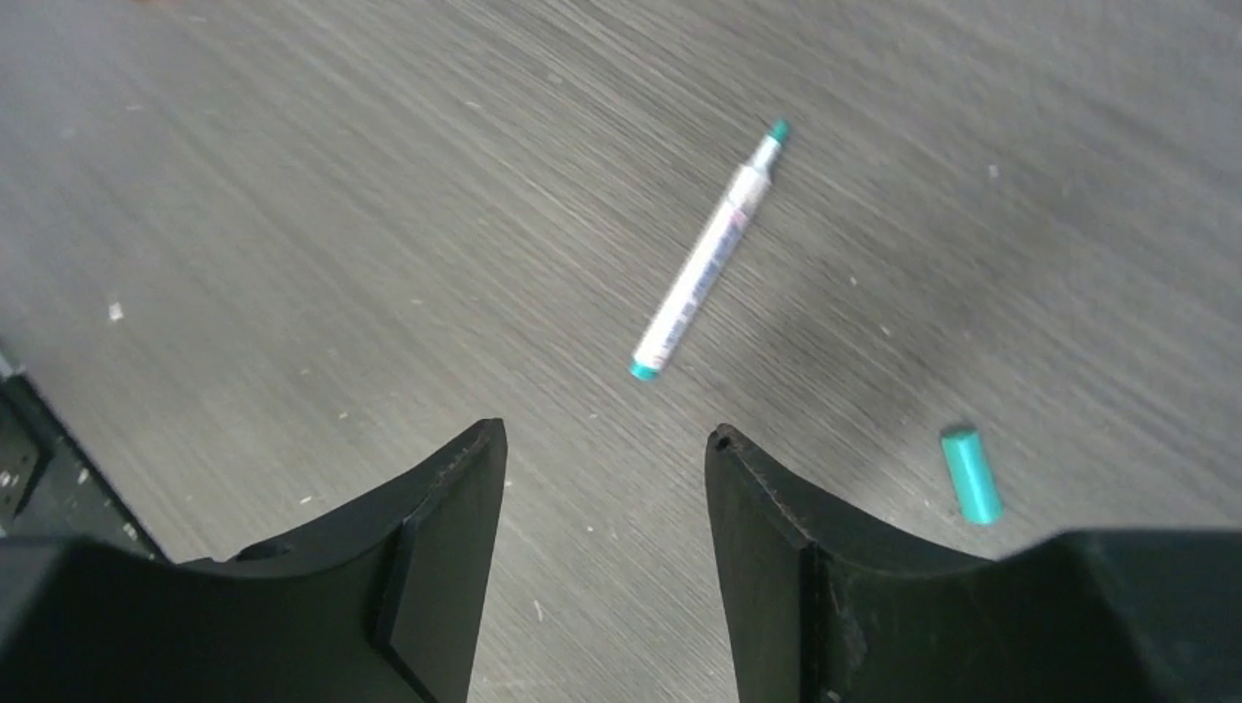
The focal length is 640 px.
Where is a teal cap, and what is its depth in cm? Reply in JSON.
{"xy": [970, 472], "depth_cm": 21.5}
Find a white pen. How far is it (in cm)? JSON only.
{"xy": [708, 257], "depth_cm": 24.6}
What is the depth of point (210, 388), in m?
0.37
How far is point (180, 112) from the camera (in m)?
0.36
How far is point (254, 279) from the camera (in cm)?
35.1
